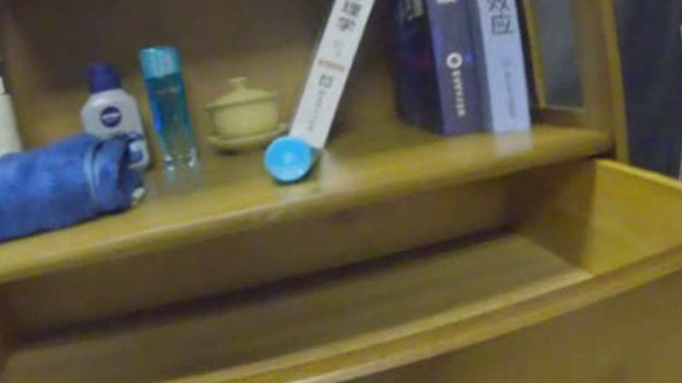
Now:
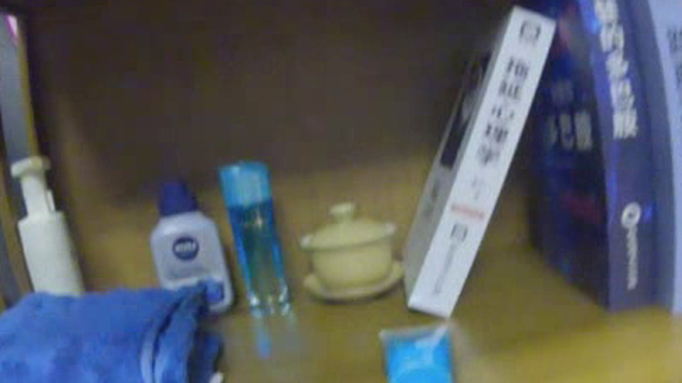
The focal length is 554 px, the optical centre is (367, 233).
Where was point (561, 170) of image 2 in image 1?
[408, 40]
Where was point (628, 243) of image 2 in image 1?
[454, 81]
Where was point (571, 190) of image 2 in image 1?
[414, 53]
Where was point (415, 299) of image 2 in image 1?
[293, 134]
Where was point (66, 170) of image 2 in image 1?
[10, 66]
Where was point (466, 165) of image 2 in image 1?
[329, 32]
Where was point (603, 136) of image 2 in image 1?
[429, 4]
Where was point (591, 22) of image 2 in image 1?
out of view
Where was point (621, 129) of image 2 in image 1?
out of view
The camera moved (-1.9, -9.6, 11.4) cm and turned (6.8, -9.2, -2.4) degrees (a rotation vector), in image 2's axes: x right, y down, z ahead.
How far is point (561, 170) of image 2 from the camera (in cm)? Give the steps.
Match in image 1: (408, 40)
Lens distortion: too large to triangulate
Estimated depth ≈ 40.8 cm
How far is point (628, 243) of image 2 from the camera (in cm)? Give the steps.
Match in image 1: (454, 81)
Lens distortion: too large to triangulate
Estimated depth ≈ 33.5 cm
